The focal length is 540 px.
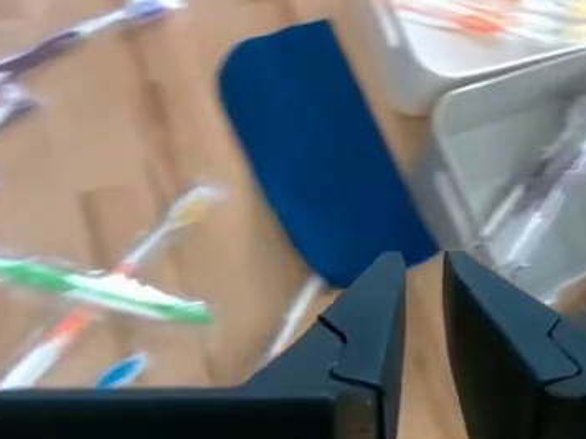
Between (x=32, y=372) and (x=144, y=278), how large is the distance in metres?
0.074

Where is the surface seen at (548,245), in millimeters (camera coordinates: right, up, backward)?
(192, -20, -381)

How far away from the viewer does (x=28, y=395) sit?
4.0 centimetres

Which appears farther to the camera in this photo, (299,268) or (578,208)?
(578,208)

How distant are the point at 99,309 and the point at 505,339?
0.310 m

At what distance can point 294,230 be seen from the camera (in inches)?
13.71

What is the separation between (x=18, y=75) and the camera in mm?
371

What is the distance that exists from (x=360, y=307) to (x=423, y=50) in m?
0.369

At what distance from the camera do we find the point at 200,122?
377 mm

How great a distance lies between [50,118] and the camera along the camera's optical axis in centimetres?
36.7

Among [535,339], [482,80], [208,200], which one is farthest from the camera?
[208,200]

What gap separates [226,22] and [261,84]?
0.056m

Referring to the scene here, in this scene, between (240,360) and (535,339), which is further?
(240,360)

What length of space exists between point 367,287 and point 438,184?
258 mm

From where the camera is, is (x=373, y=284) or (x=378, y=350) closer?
(x=378, y=350)

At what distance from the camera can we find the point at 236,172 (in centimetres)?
37.2

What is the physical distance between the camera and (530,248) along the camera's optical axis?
34.8 cm

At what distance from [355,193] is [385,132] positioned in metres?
0.055

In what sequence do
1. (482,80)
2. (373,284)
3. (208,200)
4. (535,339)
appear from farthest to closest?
(208,200)
(482,80)
(373,284)
(535,339)

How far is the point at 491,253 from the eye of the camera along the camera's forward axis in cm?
29.5

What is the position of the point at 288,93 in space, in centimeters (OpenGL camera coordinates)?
(-0.2, 9.1, -38.7)

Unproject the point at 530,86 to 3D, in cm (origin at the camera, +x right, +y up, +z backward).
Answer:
(16.8, 9.4, -35.6)

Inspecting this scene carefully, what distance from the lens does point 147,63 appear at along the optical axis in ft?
1.257
